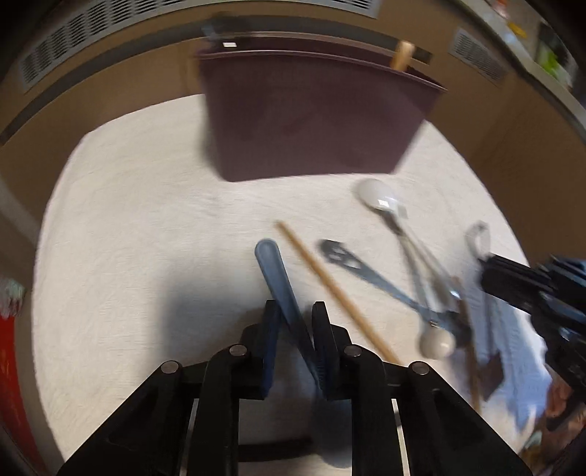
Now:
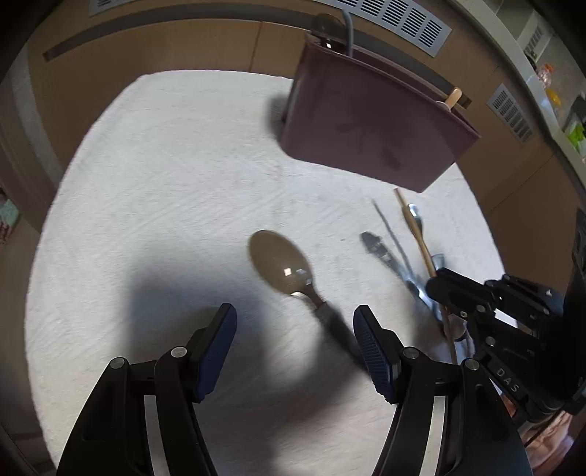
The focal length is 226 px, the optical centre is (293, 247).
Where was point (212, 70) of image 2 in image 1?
[149, 107]
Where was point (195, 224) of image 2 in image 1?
[141, 288]
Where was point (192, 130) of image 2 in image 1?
[129, 184]
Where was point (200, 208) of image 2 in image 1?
[143, 270]
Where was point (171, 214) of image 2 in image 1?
[120, 282]
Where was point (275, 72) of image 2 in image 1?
hidden
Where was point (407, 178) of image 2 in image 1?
[372, 161]
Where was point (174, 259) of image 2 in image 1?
[130, 328]
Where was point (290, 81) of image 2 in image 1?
hidden
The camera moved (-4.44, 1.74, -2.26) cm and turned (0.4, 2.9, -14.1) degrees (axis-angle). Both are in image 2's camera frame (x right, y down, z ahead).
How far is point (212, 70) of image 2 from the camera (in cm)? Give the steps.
Match in image 1: (149, 107)
Lens distortion: too large to triangulate
Estimated depth ≈ 25.3 cm
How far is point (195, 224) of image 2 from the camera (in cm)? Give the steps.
Match in image 1: (141, 288)
Lens distortion: too large to triangulate
Estimated depth ≈ 14.0 cm
